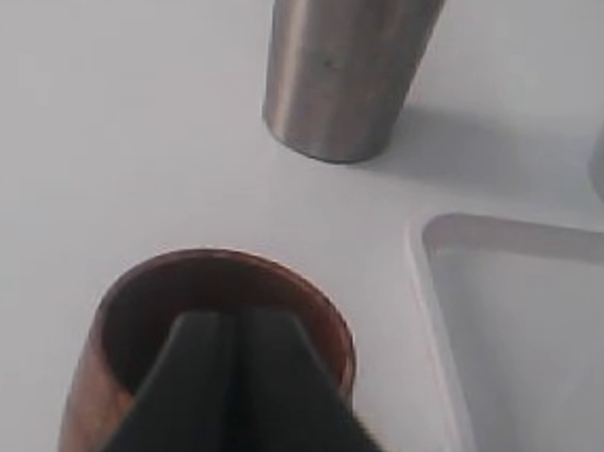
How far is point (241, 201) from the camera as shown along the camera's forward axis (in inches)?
17.36

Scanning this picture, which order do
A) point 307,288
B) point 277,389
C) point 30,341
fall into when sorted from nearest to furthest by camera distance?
1. point 277,389
2. point 307,288
3. point 30,341

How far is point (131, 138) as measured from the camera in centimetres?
46.1

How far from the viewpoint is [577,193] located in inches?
19.66

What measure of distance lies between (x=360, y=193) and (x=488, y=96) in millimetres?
135

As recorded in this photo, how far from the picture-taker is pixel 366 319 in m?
0.398

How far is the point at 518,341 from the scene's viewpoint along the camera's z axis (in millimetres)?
406

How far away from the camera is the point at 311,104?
1.494 feet

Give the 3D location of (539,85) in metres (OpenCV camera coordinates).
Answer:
(0.131, -0.078, 0.582)

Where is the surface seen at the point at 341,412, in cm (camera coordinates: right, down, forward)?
(0.3, 1.6, 9.5)

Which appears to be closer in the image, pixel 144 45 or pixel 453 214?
pixel 453 214

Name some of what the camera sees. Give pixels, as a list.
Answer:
- wooden cup [100,372]

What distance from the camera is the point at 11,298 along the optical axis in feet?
1.207

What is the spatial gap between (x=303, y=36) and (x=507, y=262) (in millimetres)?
126

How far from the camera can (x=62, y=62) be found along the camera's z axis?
50.1 cm

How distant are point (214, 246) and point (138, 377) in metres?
0.124

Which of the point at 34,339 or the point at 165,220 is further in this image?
the point at 165,220

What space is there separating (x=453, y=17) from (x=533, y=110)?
0.338 feet
